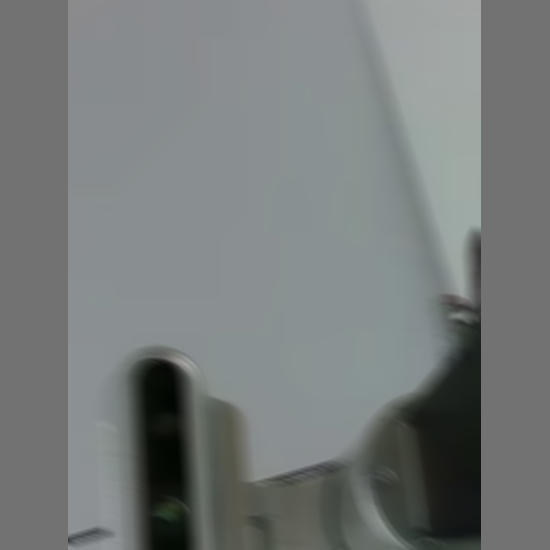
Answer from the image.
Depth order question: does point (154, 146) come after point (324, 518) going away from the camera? Yes
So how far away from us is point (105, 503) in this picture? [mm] Looks like 833 mm.
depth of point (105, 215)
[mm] Roughly 871 mm from the viewpoint.
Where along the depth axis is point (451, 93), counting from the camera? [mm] About 771 mm.
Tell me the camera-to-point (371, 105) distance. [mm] Its depth is about 911 mm.
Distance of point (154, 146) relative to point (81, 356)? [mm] It's about 158 mm.
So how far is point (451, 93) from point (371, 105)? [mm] I get 146 mm.
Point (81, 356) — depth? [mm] It's 849 mm away.
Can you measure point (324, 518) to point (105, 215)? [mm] I'd say 483 mm.
